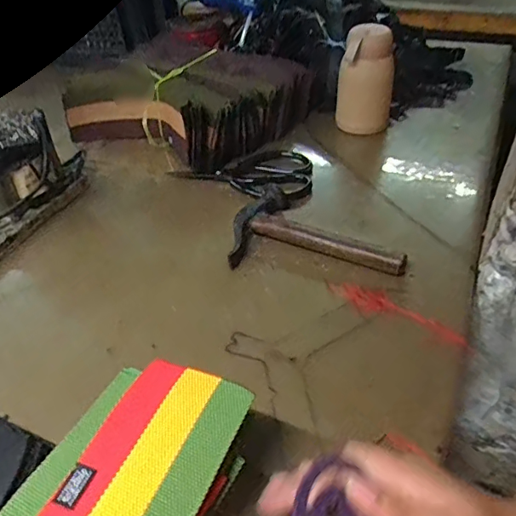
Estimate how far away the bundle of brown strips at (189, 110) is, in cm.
74.4
